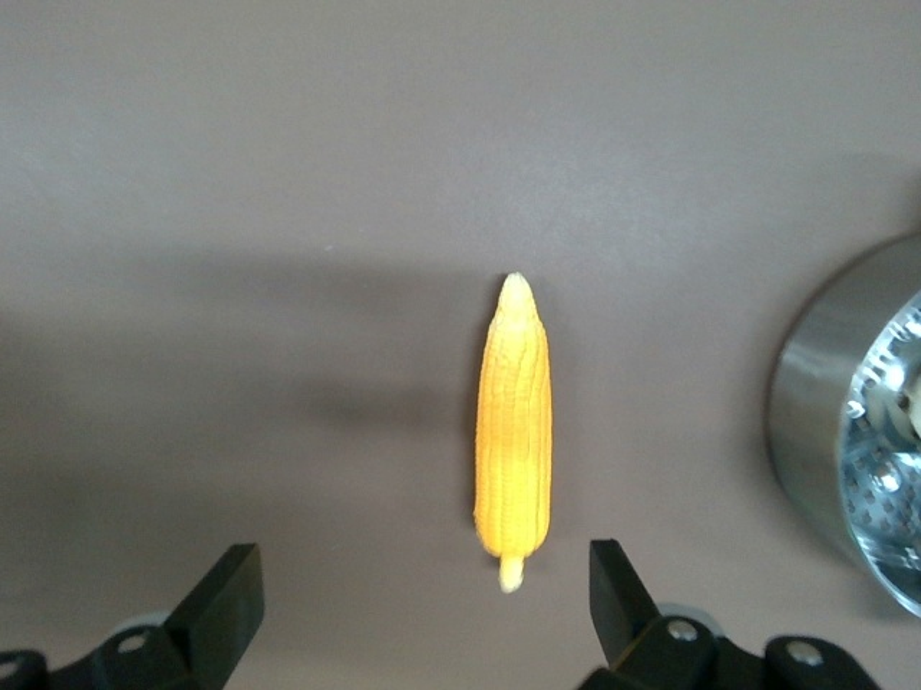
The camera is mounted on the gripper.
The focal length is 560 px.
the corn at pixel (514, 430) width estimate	46 millimetres
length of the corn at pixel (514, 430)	204 millimetres
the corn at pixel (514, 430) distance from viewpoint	325 millimetres
